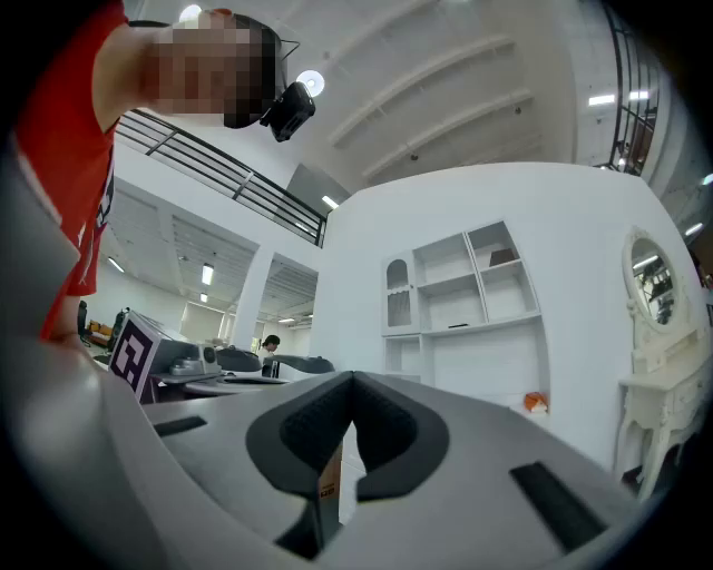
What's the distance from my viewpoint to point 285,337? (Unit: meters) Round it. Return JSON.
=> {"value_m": 6.1}
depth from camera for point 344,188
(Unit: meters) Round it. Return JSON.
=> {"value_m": 3.7}
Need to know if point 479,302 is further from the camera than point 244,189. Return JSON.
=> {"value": false}
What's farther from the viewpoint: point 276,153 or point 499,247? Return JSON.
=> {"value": "point 276,153"}
